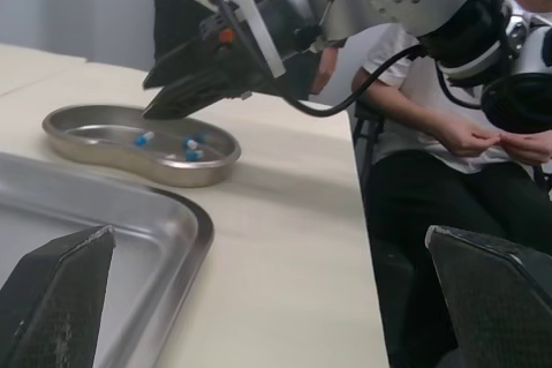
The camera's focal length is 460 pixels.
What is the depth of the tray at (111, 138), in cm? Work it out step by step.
Physical span: about 16.2 cm
Edges: (43, 126), (233, 162)
Apparent span = sqrt((233 - 43)^2 + (162 - 126)^2) = 193 px
Depth = focal length * physical span / apparent span = 460 * 16.2 / 193 = 38.6 cm
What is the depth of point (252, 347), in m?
0.229
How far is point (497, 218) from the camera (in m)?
0.929
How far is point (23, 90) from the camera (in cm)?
52.3
